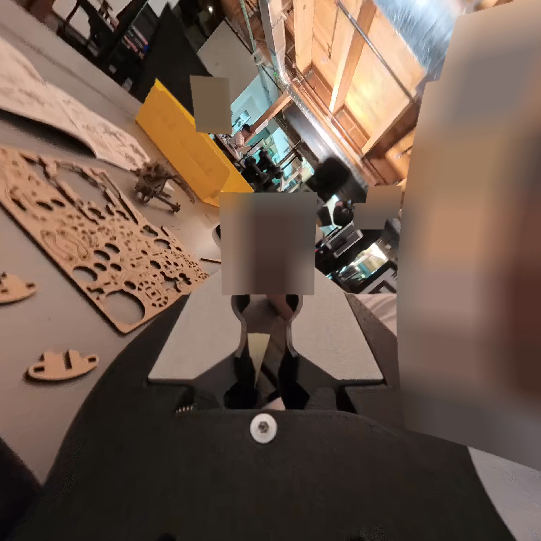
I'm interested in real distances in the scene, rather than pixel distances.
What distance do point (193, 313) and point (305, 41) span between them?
21.805 feet

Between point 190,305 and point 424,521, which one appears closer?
point 424,521

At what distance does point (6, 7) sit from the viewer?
1.223 ft

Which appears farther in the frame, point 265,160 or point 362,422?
point 265,160

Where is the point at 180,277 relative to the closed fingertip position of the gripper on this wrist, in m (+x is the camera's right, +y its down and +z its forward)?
(-0.106, 0.022, 0.115)

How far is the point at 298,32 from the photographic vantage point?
14.210 ft

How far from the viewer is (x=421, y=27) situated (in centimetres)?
187.4

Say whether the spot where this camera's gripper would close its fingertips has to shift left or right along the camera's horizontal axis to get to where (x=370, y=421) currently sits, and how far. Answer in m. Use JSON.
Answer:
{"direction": "right", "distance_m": 0.025}

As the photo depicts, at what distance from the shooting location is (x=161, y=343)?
7.4 centimetres

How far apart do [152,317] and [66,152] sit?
0.719 ft

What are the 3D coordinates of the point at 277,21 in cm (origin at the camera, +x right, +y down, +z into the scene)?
(12.4, -447.4, 407.9)

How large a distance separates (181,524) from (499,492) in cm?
27.0

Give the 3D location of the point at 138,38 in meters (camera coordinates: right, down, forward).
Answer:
(-1.119, -1.974, 1.929)

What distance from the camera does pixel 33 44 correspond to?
36.4 centimetres

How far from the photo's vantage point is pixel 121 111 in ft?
1.690

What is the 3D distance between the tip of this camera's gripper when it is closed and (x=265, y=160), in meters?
1.259

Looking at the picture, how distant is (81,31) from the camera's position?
3332 mm

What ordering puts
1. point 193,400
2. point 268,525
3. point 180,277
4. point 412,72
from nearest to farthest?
point 268,525 < point 193,400 < point 180,277 < point 412,72

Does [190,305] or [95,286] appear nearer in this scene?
[190,305]

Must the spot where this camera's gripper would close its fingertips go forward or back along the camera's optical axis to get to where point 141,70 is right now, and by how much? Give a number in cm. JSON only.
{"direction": "forward", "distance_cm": 67.7}

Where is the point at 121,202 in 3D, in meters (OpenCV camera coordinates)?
(-0.176, -0.080, 0.269)

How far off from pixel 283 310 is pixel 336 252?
1708mm

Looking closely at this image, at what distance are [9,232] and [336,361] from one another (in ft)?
0.692

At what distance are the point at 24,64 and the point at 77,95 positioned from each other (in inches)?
4.98

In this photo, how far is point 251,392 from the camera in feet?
0.753

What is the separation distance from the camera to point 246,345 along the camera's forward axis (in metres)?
0.077

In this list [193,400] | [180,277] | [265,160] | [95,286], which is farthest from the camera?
[265,160]
